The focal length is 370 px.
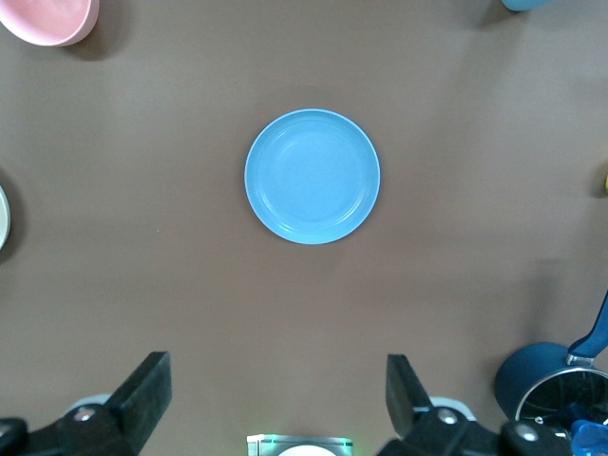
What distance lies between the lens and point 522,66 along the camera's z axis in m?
0.519

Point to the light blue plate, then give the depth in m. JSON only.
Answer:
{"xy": [313, 176], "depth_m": 0.560}

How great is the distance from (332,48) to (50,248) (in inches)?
21.63

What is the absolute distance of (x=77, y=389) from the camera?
663mm

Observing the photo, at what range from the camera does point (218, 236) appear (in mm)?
589

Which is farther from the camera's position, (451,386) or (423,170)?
(451,386)

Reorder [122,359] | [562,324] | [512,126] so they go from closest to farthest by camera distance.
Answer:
[512,126], [562,324], [122,359]

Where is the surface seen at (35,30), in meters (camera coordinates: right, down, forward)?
(-0.377, -0.277, 0.509)

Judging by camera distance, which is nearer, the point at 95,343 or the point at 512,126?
the point at 512,126

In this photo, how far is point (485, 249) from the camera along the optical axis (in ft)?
1.906

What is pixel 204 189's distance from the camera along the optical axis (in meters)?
0.573

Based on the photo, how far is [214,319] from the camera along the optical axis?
623 millimetres

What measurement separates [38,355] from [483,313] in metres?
0.777

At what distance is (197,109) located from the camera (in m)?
0.546

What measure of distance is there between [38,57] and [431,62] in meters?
0.574

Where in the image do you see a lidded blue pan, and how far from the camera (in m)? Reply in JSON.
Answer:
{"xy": [550, 390], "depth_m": 0.555}

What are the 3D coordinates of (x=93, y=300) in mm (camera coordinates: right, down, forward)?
(-363, 121, 623)

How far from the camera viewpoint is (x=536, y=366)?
56.3 centimetres

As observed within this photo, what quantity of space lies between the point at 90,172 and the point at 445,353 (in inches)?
25.66
